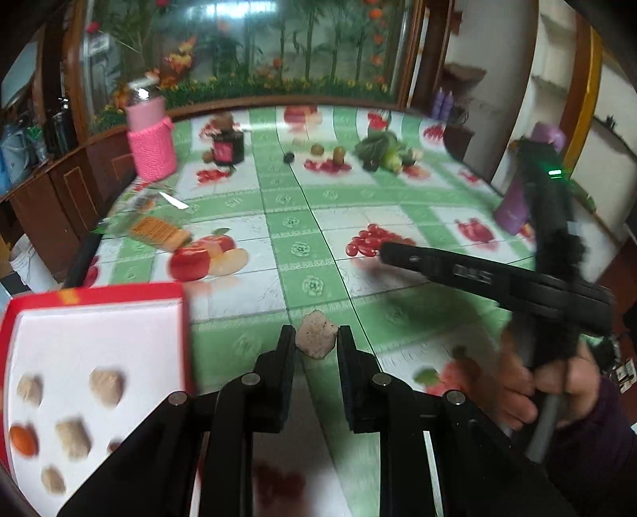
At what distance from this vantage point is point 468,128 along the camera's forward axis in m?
1.28

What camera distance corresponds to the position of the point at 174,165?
1.171ft

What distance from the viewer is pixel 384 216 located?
12.60 inches

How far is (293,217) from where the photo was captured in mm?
298

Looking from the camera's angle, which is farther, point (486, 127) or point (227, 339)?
point (486, 127)

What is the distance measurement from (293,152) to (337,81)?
1065 mm

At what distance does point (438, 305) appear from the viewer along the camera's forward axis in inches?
8.96

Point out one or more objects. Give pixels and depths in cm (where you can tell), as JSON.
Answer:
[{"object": "table", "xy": [303, 223], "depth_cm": 29.2}, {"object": "pale lumpy fruit", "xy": [315, 337], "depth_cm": 12.8}, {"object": "red box", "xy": [100, 296]}]

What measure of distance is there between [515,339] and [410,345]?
0.314 feet

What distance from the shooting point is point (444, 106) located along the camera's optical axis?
113.3 cm

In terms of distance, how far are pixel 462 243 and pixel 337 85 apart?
124.4cm

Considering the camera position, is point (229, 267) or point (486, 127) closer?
point (229, 267)

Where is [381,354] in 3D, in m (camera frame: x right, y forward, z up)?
(0.053, 0.188, -0.070)

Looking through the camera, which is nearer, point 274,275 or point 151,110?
point 274,275

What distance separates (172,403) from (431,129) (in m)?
0.77

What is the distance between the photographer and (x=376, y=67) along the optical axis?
1.04 metres

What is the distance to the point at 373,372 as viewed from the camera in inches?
3.34

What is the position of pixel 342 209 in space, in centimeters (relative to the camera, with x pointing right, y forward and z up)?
(3.4, 32.0, 7.9)
